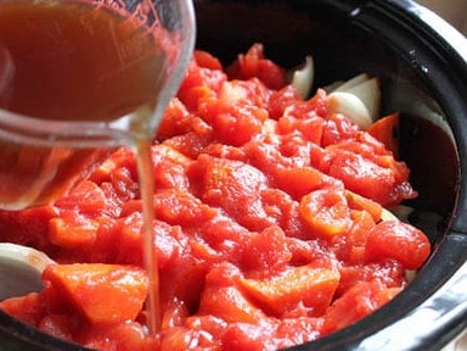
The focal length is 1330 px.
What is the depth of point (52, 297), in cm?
61.3
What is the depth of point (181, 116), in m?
0.735
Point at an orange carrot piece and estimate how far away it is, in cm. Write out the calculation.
Location: (101, 289)
Edges: (43, 276), (145, 299)
Apparent size = √((145 - 43)² + (299 - 276)²) = 105 px
Real size ≈ 4.7 cm
Depth = focal length × real size / apparent size = 1330 × 4.7 / 105 = 59.5 cm
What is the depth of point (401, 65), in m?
0.717
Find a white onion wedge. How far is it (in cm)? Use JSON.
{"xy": [12, 271], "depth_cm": 63.7}
